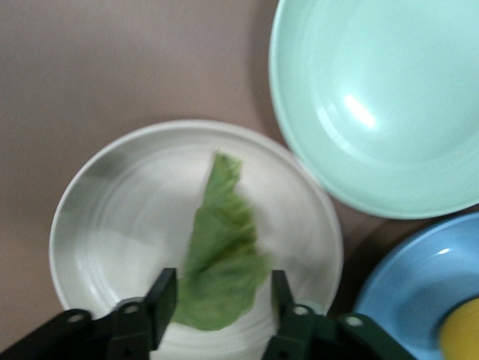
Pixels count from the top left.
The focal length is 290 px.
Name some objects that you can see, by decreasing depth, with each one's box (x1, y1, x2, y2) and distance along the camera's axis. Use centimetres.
blue bowl: [355, 213, 479, 360]; 22.1 cm
white plate: [50, 120, 342, 360]; 19.9 cm
green lettuce leaf: [173, 153, 271, 331]; 19.8 cm
mint green bowl: [269, 0, 479, 219]; 18.8 cm

